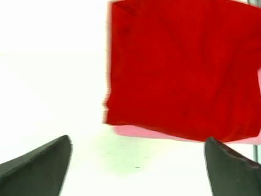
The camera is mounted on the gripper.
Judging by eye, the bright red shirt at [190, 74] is 35cm from the camera.
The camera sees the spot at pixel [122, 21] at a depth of 36cm.
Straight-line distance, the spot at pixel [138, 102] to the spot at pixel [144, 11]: 13cm.
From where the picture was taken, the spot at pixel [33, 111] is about 37cm away.
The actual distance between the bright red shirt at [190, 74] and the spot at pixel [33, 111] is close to 24cm.
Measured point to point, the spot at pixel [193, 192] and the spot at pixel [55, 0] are 36cm apart.
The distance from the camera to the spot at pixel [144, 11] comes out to 35cm.
